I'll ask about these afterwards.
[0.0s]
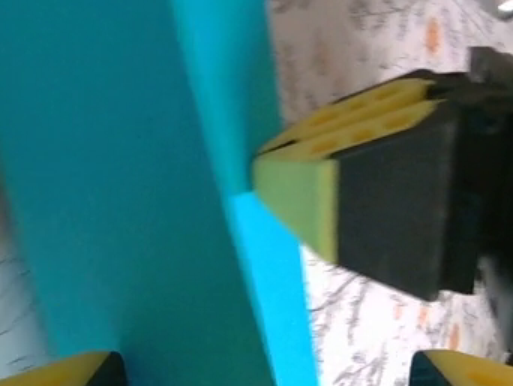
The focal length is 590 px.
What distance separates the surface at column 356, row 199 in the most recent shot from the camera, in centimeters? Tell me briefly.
I'd say 17.2 cm.
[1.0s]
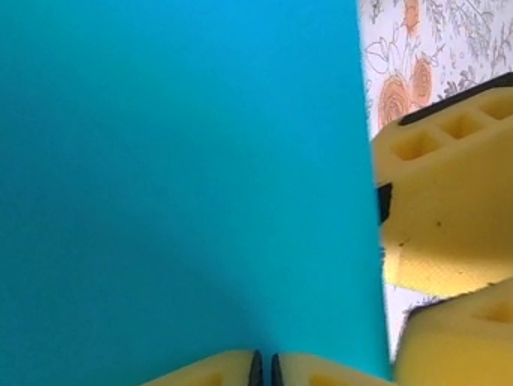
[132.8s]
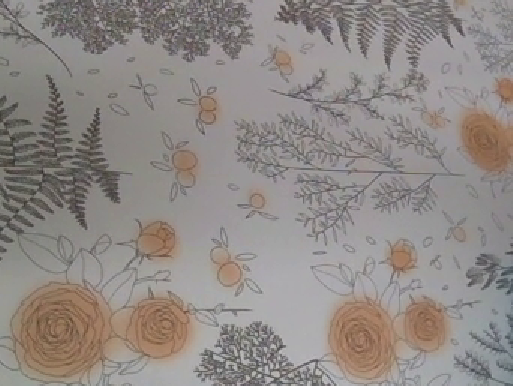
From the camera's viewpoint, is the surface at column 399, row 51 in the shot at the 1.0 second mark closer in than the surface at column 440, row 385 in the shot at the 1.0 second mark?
nope
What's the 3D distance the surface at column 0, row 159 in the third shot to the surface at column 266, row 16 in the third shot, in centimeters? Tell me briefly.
It comes to 17.8 cm.
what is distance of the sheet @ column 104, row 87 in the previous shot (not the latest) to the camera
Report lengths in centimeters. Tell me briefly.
Its depth is about 7.8 cm.
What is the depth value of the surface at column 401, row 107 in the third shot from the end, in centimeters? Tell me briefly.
Roughly 18.6 cm.
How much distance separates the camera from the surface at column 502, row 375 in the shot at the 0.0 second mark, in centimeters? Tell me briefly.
7.9 cm, roughly.
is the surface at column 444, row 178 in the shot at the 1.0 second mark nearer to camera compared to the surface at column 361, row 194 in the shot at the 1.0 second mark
nope
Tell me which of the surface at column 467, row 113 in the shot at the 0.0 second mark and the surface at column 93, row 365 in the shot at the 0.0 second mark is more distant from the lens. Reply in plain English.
The surface at column 467, row 113 in the shot at the 0.0 second mark.
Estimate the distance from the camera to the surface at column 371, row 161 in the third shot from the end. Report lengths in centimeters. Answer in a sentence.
The surface at column 371, row 161 in the third shot from the end sits about 16.6 cm away.
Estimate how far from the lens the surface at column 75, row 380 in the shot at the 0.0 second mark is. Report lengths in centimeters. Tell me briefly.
The depth is 8.0 cm.
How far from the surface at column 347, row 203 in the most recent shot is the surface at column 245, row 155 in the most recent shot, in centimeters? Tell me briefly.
Close to 6.4 cm.
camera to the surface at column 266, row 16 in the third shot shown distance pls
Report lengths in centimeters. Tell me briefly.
35.3 cm or so.
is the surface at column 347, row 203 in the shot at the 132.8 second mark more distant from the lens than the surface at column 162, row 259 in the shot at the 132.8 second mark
yep
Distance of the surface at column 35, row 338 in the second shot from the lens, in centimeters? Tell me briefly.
Around 9.0 cm.
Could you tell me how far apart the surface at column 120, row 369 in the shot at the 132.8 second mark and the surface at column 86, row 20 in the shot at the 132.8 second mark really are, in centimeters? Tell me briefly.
About 17.6 cm apart.
